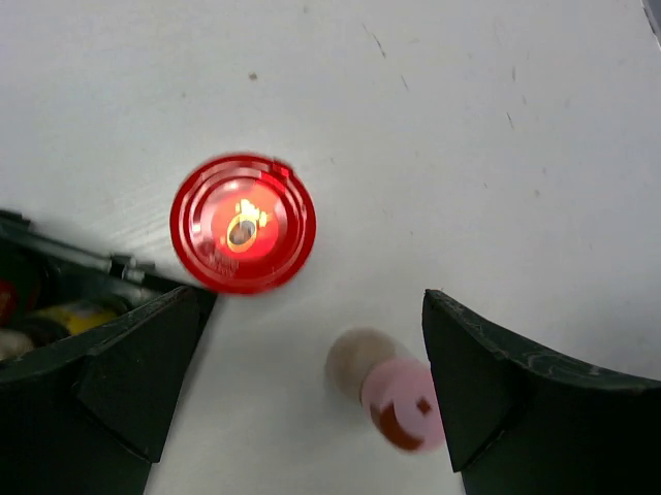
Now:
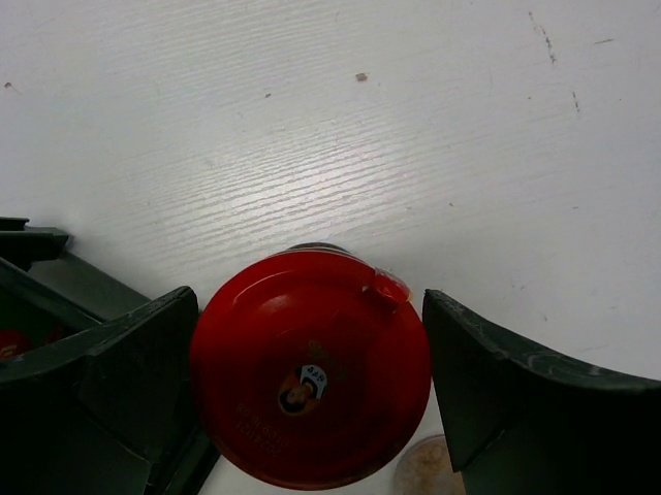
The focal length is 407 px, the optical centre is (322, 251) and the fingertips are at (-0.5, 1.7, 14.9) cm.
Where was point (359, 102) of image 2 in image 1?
[254, 96]
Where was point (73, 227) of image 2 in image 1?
[33, 213]
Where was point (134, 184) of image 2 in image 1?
[83, 173]
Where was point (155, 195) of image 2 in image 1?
[103, 181]
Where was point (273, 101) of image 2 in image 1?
[188, 100]
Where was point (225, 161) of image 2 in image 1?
[159, 150]
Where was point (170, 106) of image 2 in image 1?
[106, 109]
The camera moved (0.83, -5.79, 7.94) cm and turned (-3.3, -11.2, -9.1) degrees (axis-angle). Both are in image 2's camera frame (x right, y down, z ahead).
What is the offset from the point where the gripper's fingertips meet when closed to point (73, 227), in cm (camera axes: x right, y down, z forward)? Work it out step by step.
In image 1: (33, 213)
Lens distortion: small
Without the rotation = (33, 213) rotated by (3.3, 11.2, 9.1) degrees = (147, 159)
Parallax in x = 147 − 73 = 74 px
Pixels from centre = 147 − 322 = -175 px
Depth = (focal length × move right − pixels from centre × move ahead) / parallax = (407 × 0.83 − (-175) × 7.94) / 74 = (337.81 − (-1389.5)) / 74 = 1727.31 / 74 = 23.3 cm
Right of the camera ≈ -14.4 cm
Down from the camera ≈ -1.4 cm
Offset = (right, down, depth) − fingertips = (-14.4, -1.4, 23.3) − (-0.5, 1.7, 14.9) = (-13.9, -3.1, 8.4) cm
Between the fingers? no
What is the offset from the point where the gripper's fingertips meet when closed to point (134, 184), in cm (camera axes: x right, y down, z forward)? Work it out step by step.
In image 1: (83, 173)
Lens distortion: small
Without the rotation = (83, 173) rotated by (3.3, 11.2, 9.1) degrees = (193, 128)
Parallax in x = 193 − 134 = 59 px
Pixels from centre = 193 − 322 = -129 px
Depth = (focal length × move right − pixels from centre × move ahead) / parallax = (407 × 0.83 − (-129) × 7.94) / 59 = (337.81 − (-1024.26)) / 59 = 1362.07 / 59 = 23.1 cm
Right of the camera ≈ -10.8 cm
Down from the camera ≈ -3.9 cm
Offset = (right, down, depth) − fingertips = (-10.8, -3.9, 23.1) − (-0.5, 1.7, 14.9) = (-10.3, -5.6, 8.2) cm
Between the fingers? no
